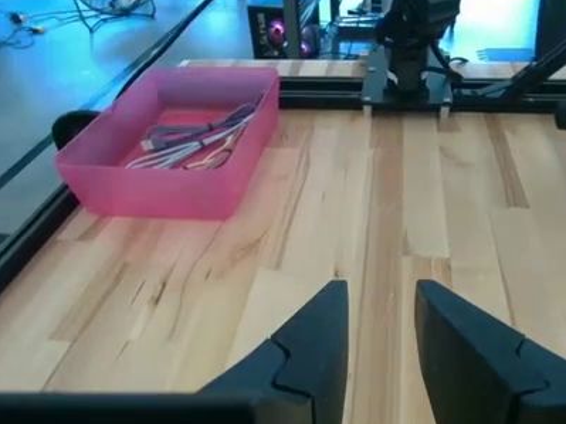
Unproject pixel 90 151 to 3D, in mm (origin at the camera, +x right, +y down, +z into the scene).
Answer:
(-214, -68, 549)

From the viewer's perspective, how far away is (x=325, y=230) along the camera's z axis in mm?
464

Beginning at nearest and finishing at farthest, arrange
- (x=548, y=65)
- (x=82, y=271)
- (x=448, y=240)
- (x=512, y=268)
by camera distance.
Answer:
(x=512, y=268) → (x=448, y=240) → (x=82, y=271) → (x=548, y=65)

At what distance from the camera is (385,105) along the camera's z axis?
0.63 meters

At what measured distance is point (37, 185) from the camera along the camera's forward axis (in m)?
2.22

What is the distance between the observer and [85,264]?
47.0cm

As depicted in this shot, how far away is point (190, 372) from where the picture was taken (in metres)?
0.36

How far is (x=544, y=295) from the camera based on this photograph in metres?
0.36

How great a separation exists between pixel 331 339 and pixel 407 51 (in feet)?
1.96

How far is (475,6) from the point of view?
3.45m

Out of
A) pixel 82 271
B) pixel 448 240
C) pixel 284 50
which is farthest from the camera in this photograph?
pixel 284 50

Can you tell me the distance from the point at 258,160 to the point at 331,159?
90 mm

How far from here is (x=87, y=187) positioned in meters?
0.50

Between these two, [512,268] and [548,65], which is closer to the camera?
[512,268]

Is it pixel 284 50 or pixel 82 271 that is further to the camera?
pixel 284 50

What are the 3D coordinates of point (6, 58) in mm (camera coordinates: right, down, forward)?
(-2000, -1117, 3651)

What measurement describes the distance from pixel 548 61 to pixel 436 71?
0.471ft

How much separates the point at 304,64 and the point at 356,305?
54.4cm

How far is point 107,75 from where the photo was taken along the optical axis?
3.22m

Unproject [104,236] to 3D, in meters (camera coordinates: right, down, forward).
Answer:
(-0.182, 0.025, 0.500)

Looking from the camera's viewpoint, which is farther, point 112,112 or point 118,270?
point 112,112

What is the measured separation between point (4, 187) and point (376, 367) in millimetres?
2307

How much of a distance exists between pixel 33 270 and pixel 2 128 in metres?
2.67
